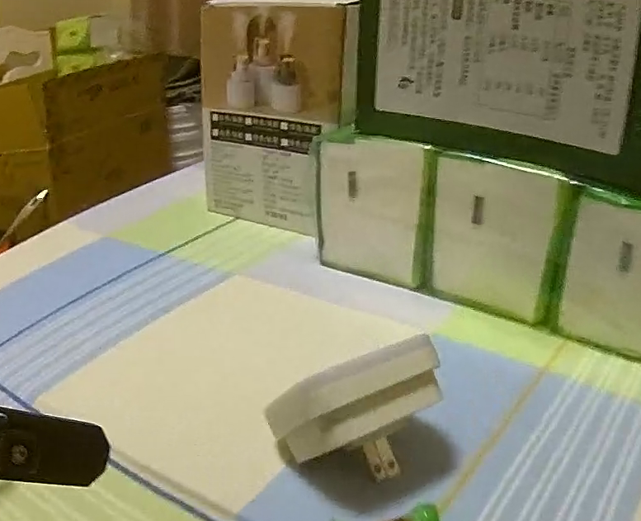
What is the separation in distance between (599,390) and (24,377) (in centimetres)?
32.3

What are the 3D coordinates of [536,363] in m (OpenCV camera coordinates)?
(0.120, 0.055, 0.325)

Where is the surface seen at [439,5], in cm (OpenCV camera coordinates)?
(6.2, -15.0, 33.3)

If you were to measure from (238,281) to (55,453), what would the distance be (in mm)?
267

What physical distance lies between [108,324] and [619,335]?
1.020ft

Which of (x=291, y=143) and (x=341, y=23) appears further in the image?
(x=291, y=143)

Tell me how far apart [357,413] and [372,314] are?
156mm

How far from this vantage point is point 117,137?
1.246 m

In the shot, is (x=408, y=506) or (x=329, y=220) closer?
(x=408, y=506)

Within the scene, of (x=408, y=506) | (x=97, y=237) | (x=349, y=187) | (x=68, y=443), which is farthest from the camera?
(x=97, y=237)

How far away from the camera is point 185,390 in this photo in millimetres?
312

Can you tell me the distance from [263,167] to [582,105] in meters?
0.253

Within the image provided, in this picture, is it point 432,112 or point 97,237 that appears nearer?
point 432,112

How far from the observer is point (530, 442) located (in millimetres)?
268

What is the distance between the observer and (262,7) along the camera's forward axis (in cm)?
43.0

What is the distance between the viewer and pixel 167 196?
578 millimetres

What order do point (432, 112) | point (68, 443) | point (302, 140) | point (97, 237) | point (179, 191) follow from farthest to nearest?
point (179, 191), point (97, 237), point (302, 140), point (432, 112), point (68, 443)

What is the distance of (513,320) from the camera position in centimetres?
36.7

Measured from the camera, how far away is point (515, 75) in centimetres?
32.3

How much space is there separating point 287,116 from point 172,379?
0.221 m

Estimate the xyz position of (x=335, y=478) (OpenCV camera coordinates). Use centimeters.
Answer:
(0.5, 9.2, 25.1)

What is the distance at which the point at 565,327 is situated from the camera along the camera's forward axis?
34.8cm

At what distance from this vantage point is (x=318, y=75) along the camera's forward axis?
42.7 cm
